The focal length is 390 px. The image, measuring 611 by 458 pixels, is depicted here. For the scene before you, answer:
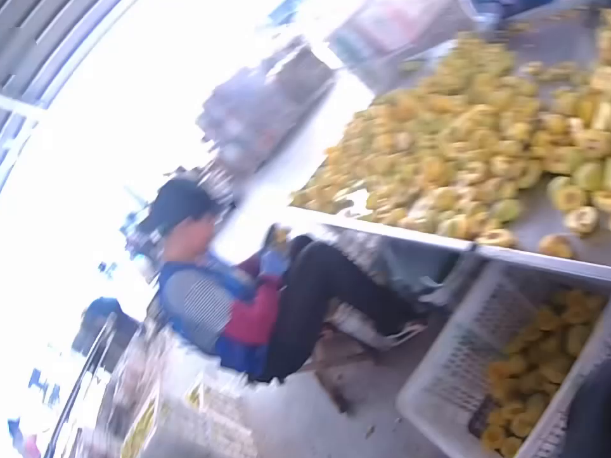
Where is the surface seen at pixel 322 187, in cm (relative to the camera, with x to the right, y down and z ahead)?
(6.8, -16.7, 156.7)

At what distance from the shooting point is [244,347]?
3.745 ft

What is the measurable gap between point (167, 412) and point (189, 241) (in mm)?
892

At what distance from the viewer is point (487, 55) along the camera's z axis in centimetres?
122.2

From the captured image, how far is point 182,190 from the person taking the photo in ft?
3.471

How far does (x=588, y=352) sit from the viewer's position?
0.533 m

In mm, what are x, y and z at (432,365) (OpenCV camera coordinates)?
(278, 318, 825)

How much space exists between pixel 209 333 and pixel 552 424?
93.6cm

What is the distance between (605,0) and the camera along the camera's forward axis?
2.811 feet

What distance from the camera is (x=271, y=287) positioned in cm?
125.7

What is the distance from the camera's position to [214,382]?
2.453 meters

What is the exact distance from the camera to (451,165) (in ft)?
3.034

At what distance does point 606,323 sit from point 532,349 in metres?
0.309

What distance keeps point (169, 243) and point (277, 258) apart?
0.379m

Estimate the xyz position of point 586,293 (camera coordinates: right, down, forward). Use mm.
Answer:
(713, 179, 808)

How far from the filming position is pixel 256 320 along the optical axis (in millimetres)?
1153
